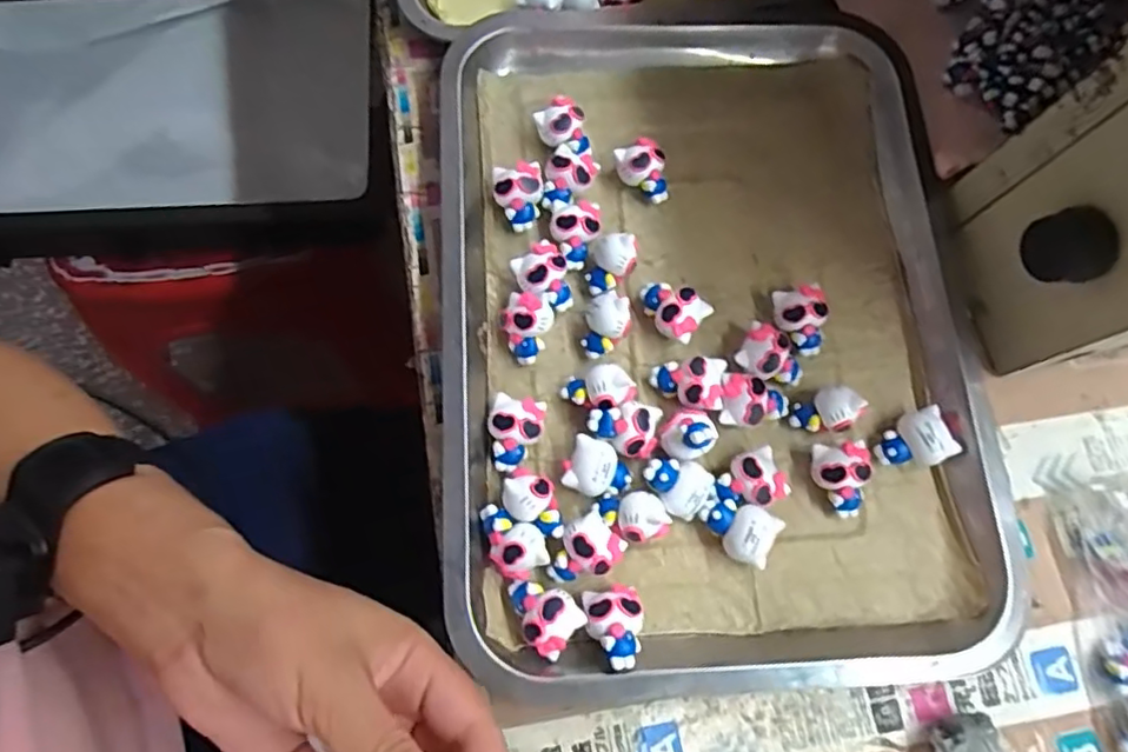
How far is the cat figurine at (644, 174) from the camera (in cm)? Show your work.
Opposite edges: (651, 138), (651, 203)
Real size ≈ 3.5 cm
Size in pixels = 203 - 138 = 65 px
Focal length ≈ 690 px
Distance from the camera = focal length * real size / size in pixels = 690 * 3.5 / 65 = 37.2 cm
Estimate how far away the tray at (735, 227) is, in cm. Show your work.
Opposite edges: (735, 24), (735, 691)
Real size ≈ 33.8 cm
Size in pixels = 691 - 24 = 667 px
Distance from the camera = focal length * real size / size in pixels = 690 * 33.8 / 667 = 35.0 cm
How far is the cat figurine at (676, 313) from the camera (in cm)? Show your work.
Opposite edges: (647, 284), (697, 329)
Real size ≈ 3.4 cm
Size in pixels = sqrt((697 - 647)^2 + (329 - 284)^2) = 67 px
Distance from the camera = focal length * real size / size in pixels = 690 * 3.4 / 67 = 35.0 cm
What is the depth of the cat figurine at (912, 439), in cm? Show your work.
Opposite edges: (872, 446), (963, 446)
Real size ≈ 4.4 cm
Size in pixels = 963 - 872 = 91 px
Distance from the camera = focal length * real size / size in pixels = 690 * 4.4 / 91 = 33.4 cm
